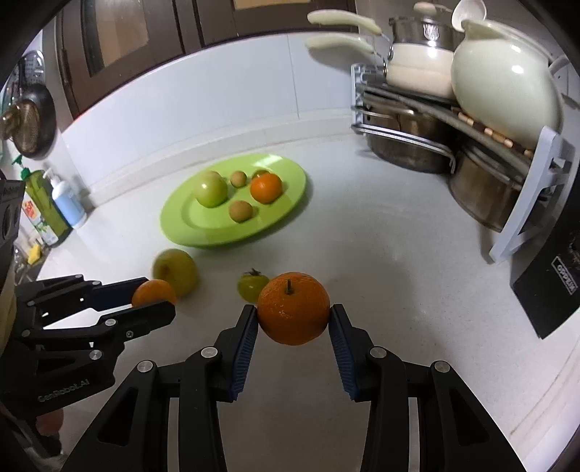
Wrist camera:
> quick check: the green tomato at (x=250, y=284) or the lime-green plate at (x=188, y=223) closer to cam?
Should be the green tomato.
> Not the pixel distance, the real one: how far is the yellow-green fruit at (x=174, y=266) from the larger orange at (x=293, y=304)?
Roughly 13.7 centimetres in a straight line.
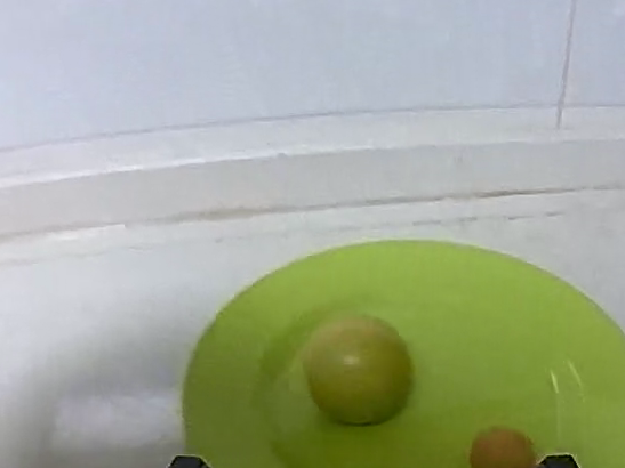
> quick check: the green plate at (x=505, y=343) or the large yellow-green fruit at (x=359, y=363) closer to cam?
Should be the large yellow-green fruit.
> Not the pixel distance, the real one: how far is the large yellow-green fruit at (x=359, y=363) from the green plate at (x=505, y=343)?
Roughly 9.7 centimetres in a straight line.
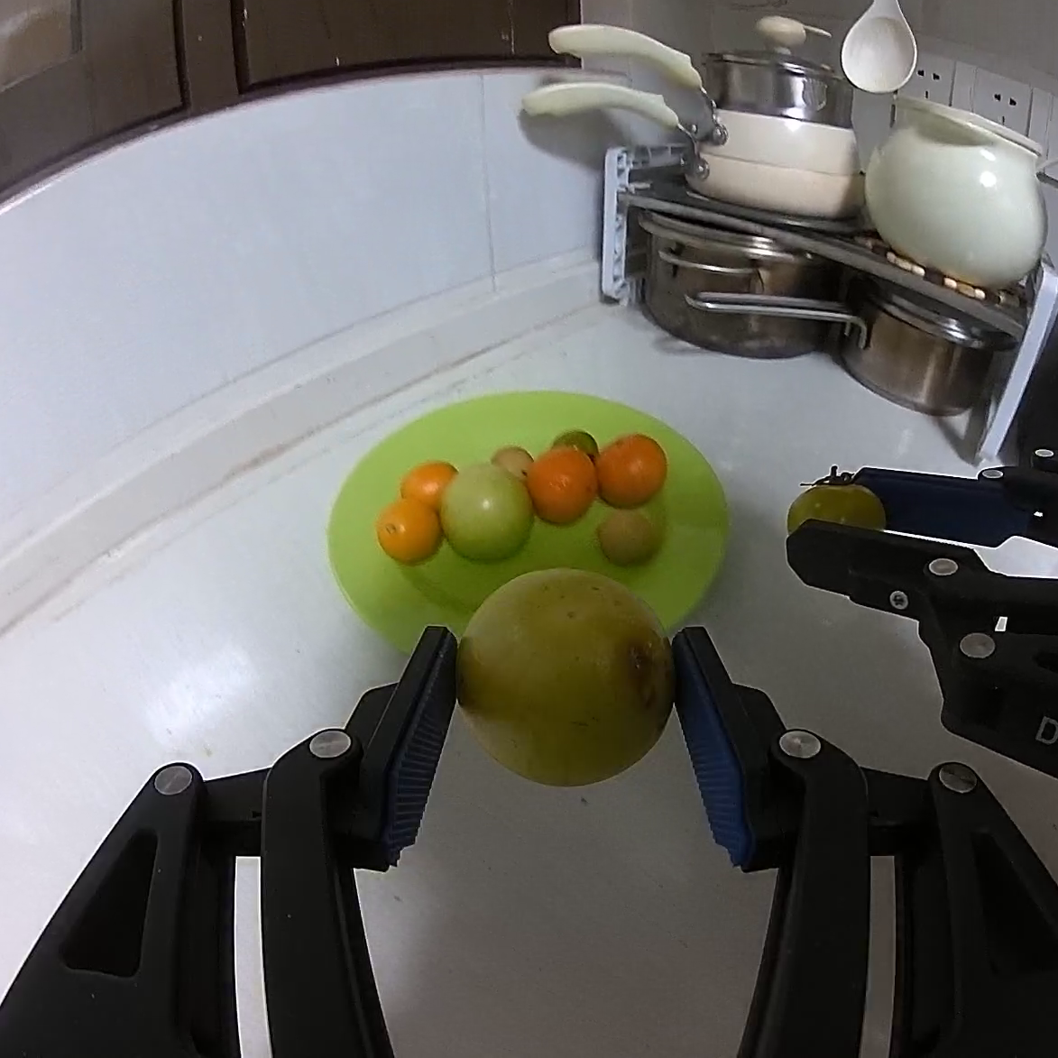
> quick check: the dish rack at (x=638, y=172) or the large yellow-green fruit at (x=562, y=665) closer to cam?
Should be the large yellow-green fruit.
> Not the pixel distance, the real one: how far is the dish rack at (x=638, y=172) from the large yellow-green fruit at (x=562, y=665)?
Roughly 50.4 centimetres in a straight line.
